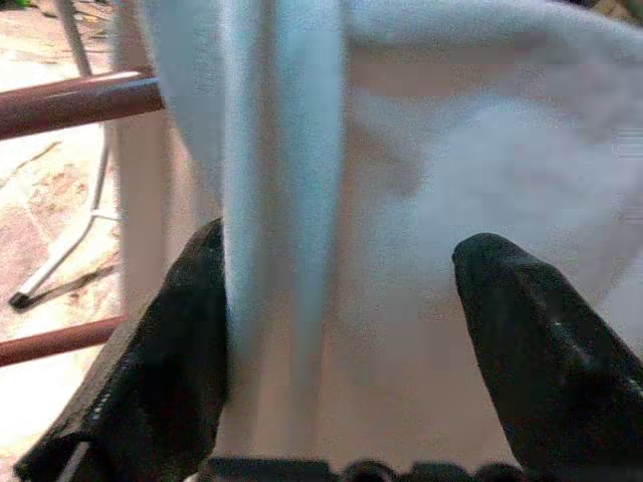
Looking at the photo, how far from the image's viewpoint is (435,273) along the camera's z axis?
10.4 centimetres

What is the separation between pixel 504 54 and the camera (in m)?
0.09

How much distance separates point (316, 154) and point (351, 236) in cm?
2.4

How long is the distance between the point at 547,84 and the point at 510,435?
0.08 meters

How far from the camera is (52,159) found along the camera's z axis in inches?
44.01

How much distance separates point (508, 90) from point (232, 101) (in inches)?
2.68

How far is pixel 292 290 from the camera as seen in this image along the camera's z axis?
0.261 feet

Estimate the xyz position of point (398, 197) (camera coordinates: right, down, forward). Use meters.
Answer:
(0.019, -0.010, 0.099)

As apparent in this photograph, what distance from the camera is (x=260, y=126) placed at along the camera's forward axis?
71 millimetres

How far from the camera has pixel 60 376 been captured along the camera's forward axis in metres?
0.72

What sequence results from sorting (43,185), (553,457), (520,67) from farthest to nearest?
(43,185) → (520,67) → (553,457)

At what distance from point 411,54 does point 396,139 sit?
19 millimetres

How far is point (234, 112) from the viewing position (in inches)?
2.71

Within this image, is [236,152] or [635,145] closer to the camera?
[236,152]

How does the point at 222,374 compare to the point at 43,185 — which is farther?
the point at 43,185

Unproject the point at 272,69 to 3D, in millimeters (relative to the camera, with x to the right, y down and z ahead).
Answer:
(-9, -29, 70)

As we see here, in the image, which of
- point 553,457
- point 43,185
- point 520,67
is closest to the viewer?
point 553,457

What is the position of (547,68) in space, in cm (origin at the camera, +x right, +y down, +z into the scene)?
(5.3, -4.0, 9.4)

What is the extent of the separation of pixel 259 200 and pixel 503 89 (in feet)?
0.22

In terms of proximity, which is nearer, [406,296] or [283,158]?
[283,158]

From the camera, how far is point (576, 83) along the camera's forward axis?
0.10m

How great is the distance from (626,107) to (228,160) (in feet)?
0.32

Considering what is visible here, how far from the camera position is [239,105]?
0.07 meters
